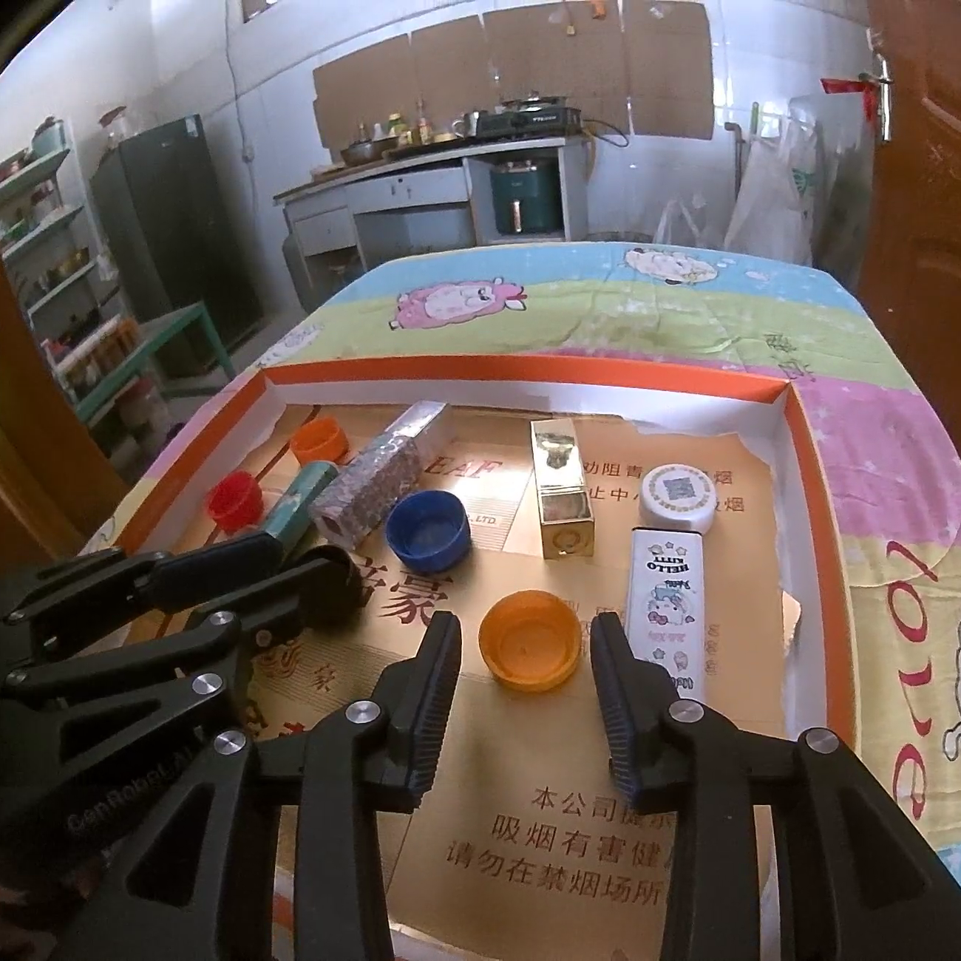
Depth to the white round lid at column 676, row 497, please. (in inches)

6.3 in

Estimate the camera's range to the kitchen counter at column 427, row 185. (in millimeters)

1264 mm

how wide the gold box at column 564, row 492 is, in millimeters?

18 mm

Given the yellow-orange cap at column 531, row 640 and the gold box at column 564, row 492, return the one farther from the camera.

the gold box

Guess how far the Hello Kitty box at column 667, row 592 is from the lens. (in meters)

0.134 m

